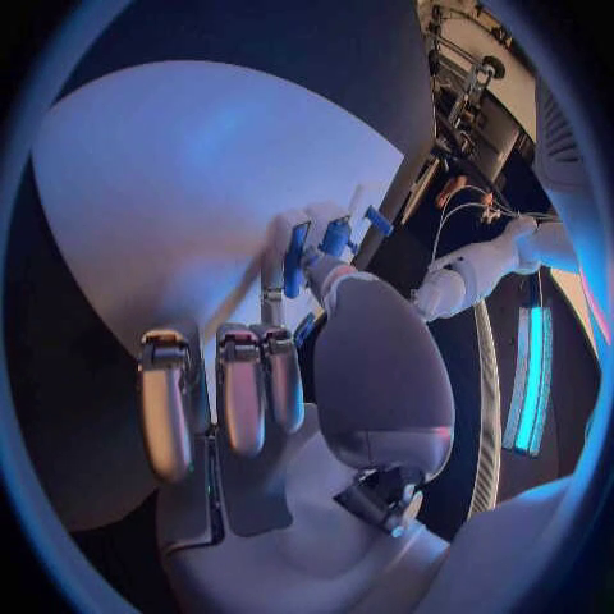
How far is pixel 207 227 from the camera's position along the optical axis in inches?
2.90

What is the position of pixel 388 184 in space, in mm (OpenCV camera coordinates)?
(153, -173, 254)

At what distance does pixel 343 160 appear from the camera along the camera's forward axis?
12.1 cm

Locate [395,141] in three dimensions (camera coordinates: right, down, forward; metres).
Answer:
(0.126, -0.178, 0.170)

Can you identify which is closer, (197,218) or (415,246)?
(197,218)

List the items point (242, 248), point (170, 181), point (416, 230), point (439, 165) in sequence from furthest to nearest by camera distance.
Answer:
point (416, 230) > point (439, 165) > point (242, 248) > point (170, 181)

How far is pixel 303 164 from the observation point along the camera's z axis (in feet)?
0.313

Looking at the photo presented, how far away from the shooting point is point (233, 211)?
0.080 meters

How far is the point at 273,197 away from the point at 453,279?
408 mm

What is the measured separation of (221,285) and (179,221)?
50mm

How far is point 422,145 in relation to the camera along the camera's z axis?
29.4 cm

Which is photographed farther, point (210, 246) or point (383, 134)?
point (383, 134)

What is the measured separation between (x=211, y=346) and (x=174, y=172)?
11.4 centimetres

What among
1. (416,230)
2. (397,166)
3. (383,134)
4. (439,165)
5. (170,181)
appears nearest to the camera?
(170,181)

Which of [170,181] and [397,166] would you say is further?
[397,166]

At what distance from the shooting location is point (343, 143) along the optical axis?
10.8 centimetres

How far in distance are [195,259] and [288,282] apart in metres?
0.072

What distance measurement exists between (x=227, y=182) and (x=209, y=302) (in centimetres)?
6.4

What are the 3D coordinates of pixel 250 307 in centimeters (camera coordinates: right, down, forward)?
(-4.7, 0.1, 15.0)

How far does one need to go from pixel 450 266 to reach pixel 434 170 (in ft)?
4.494

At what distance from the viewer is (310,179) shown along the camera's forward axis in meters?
0.109

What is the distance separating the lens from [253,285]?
13.6 centimetres

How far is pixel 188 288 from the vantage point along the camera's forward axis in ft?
0.277
